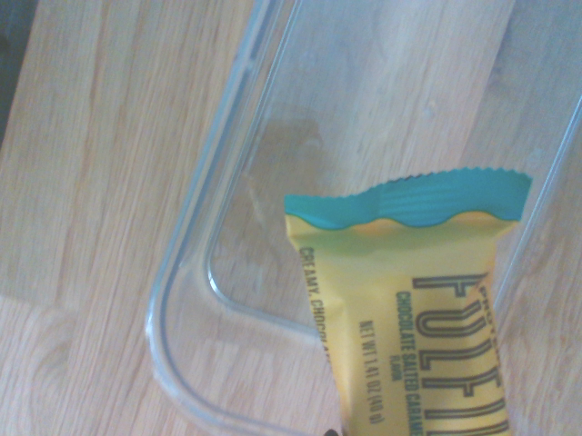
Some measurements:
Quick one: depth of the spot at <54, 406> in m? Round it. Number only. 0.26
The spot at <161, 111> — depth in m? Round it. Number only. 0.24
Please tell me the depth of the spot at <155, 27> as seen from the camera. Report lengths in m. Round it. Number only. 0.24
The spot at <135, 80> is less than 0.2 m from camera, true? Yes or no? no
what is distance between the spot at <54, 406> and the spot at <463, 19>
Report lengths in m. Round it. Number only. 0.26
